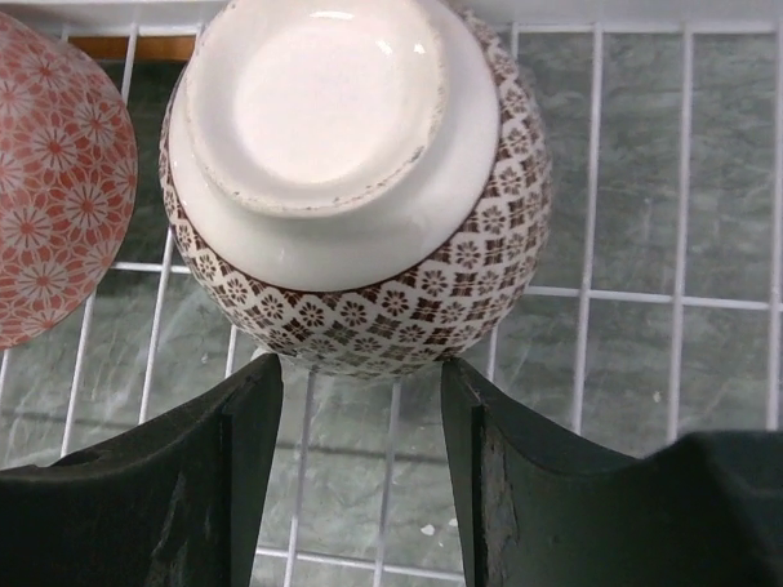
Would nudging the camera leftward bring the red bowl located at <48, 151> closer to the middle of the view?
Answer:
yes
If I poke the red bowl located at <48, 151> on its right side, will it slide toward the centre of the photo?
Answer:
no
